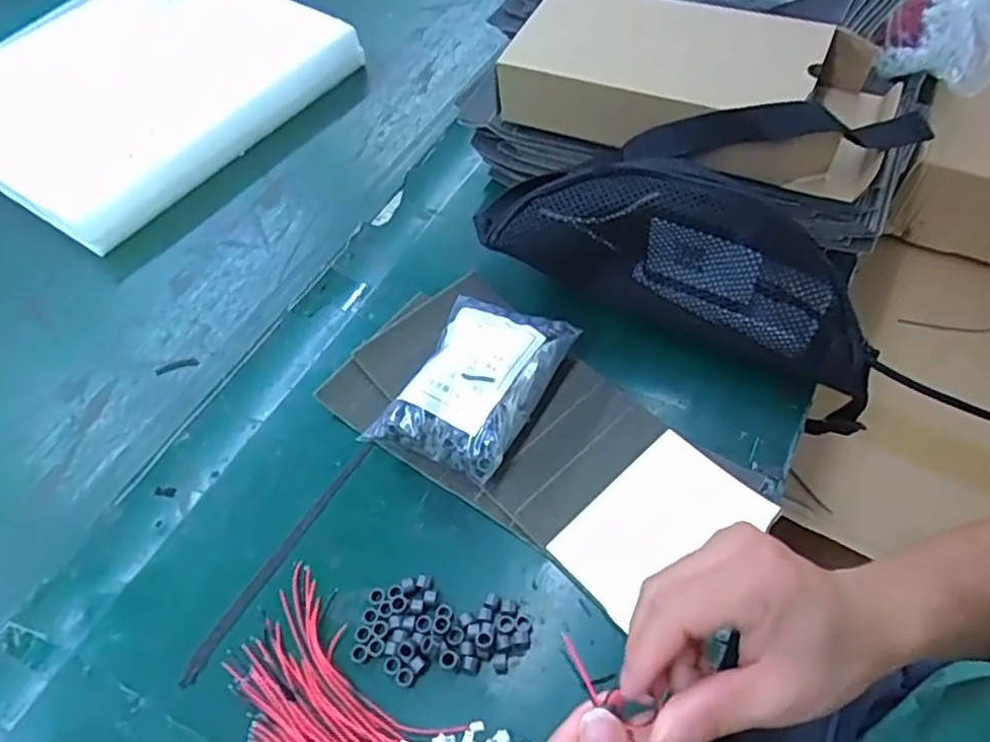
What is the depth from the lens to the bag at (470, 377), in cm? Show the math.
Opposite edges: (362, 438), (579, 331)
Physical span across the line of sight ~ 17.1 cm
Span in pixels = sqrt((579 - 362)**2 + (438 - 331)**2) = 242 px
Focal length ~ 670 px
Depth = focal length * physical span / span in pixels = 670 * 17.1 / 242 = 47.3 cm
